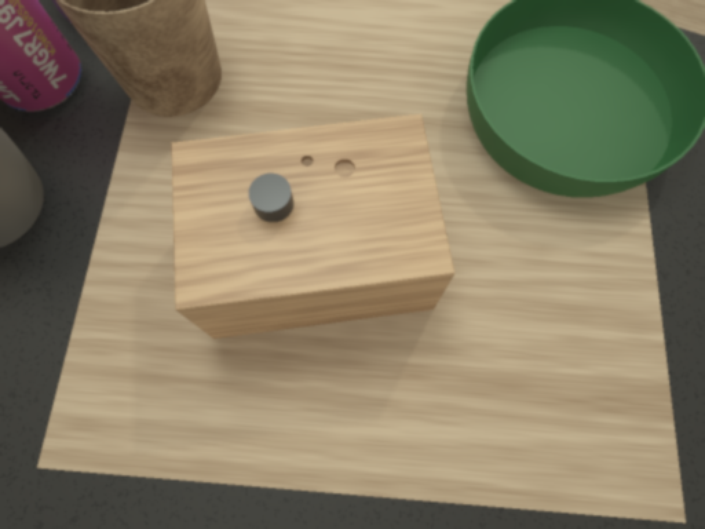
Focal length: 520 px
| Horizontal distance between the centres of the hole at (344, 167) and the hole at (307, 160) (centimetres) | 1.8 centimetres |
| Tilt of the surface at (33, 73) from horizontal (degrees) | 90° |
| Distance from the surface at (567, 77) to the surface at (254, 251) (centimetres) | 23.6 centimetres |
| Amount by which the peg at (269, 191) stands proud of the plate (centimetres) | 1.2 centimetres |
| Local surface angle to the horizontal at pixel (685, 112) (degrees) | 78° |
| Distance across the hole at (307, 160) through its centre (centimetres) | 0.6 centimetres |
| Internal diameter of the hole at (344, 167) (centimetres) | 1.0 centimetres |
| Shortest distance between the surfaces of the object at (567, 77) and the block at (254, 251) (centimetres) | 4.5 centimetres |
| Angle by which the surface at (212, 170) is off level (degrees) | 0° |
